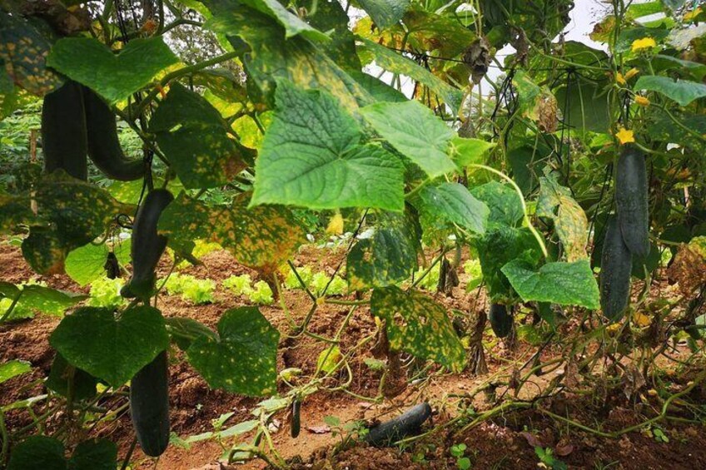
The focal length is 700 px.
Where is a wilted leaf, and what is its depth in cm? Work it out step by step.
Pixel: (236, 230)
Opposite edges: (162, 215), (300, 242)
Size in the image = √((300 − 162)² + (242 − 215)²) = 141 px
Real size ≈ 21.7 cm
Distance = focal length × real size / size in the image = 700 × 21.7 / 141 = 107.7 cm
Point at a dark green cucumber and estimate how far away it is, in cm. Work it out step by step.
Pixel: (146, 245)
Opposite edges: (137, 297), (156, 190)
Size in the image = √((156 − 137)² + (297 − 190)²) = 109 px
Real size ≈ 17.9 cm
Distance = focal length × real size / size in the image = 700 × 17.9 / 109 = 115.0 cm
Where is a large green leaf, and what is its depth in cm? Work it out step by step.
Pixel: (322, 157)
Opposite edges: (267, 129), (402, 199)
Size in the image = √((402 − 267)² + (199 − 129)²) = 152 px
Real size ≈ 16.8 cm
Distance = focal length × real size / size in the image = 700 × 16.8 / 152 = 77.4 cm
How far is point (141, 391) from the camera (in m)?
1.235
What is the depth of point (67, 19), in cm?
107.0
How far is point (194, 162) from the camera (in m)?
1.080
